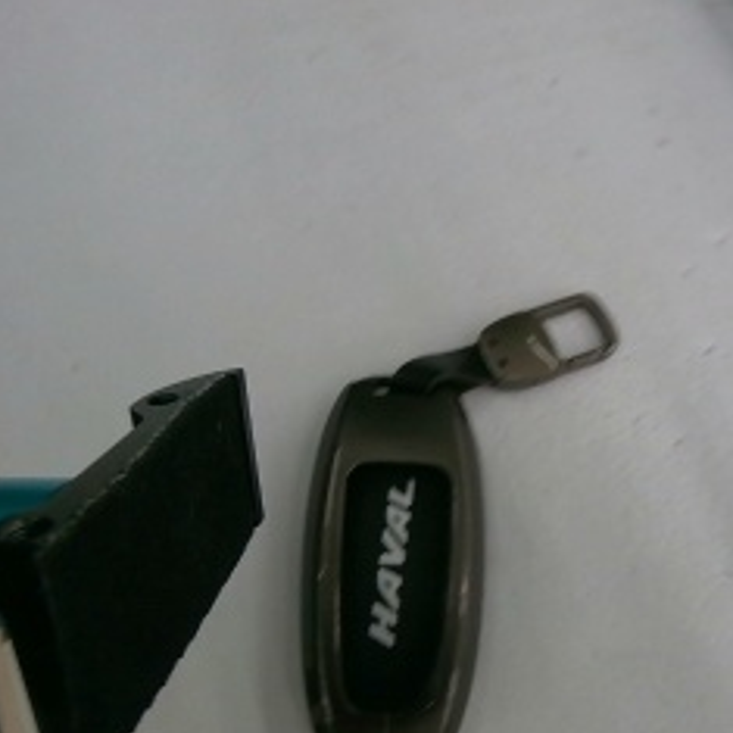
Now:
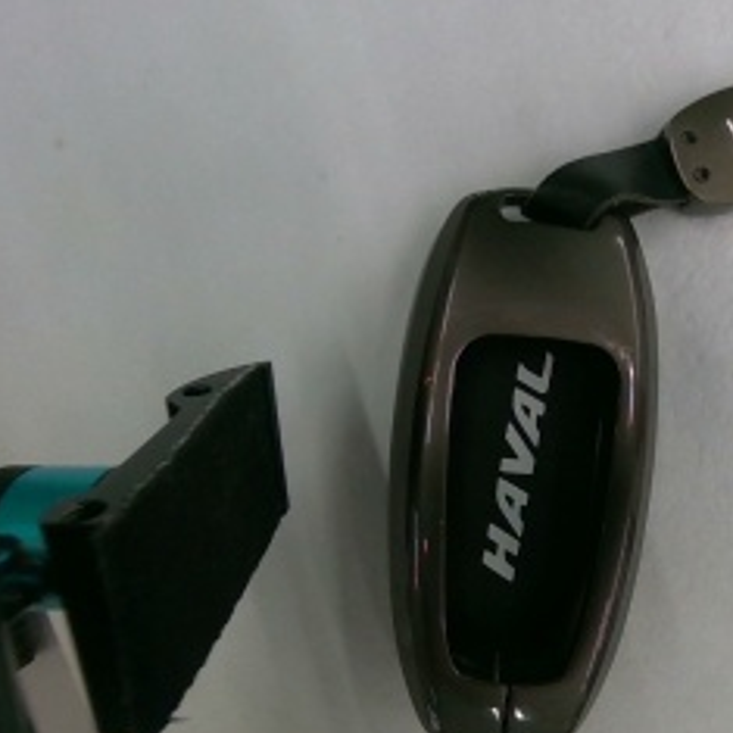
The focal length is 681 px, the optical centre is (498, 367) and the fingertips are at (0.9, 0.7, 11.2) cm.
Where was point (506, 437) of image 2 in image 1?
[382, 539]
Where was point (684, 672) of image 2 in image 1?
[533, 725]
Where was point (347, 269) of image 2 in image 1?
[268, 441]
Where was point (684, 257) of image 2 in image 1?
[501, 418]
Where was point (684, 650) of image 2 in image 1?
[531, 705]
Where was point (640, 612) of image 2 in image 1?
[495, 674]
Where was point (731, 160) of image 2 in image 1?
[522, 353]
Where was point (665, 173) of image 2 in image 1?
[479, 363]
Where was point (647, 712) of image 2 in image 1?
out of view
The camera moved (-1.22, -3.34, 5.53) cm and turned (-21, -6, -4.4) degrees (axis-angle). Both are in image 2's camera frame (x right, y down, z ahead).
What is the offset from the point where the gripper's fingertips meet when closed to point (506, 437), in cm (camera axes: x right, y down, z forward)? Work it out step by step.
In image 1: (382, 539)
Lens distortion: small
With the camera's turn undone = (382, 539) rotated by (21, 6, 4.4) degrees = (454, 279)
Shift in y = 279 - 437 = -158 px
Pixels from centre = 279 - 367 = -88 px
Depth = (focal length * move down - pixels from centre * move ahead) / shift = (681 * (-3.34) - (-88) * 5.53) / (-158) = (-2274.54 - (-486.64)) / (-158) = -1787.9 / (-158) = 11.3 cm
Right of the camera = (x - centre x) * depth / focal length = (506 - 498) * 11.3 / 681 = 0.1 cm
Down from the camera = (y - centre y) * depth / focal length = (437 - 367) * 11.3 / 681 = 1.2 cm
From the fingertips = (right, down, depth) - fingertips = (0.1, 1.2, 11.3) - (0.9, 0.7, 11.2) = (-0.8, 0.5, 0.1) cm
Between the fingers? yes
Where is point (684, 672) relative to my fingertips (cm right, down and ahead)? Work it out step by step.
In image 1: (533, 725)
Lens distortion: small
With the camera's turn undone = (533, 725) rotated by (21, 6, 4.4) degrees = (582, 453)
Shift in y = 453 - 672 = -219 px
Pixels from centre = 453 - 367 = 86 px
Depth = (focal length * move down - pixels from centre * move ahead) / shift = (681 * (-3.34) - 86 * 5.53) / (-219) = (-2274.54 - 475.58) / (-219) = -2750.12 / (-219) = 12.6 cm
Right of the camera = (x - centre x) * depth / focal length = (684 - 498) * 12.6 / 681 = 3.4 cm
Down from the camera = (y - centre y) * depth / focal length = (672 - 367) * 12.6 / 681 = 5.6 cm
From the fingertips = (right, down, depth) - fingertips = (3.4, 5.6, 12.6) - (0.9, 0.7, 11.2) = (2.5, 4.9, 1.4) cm
Between the fingers? no
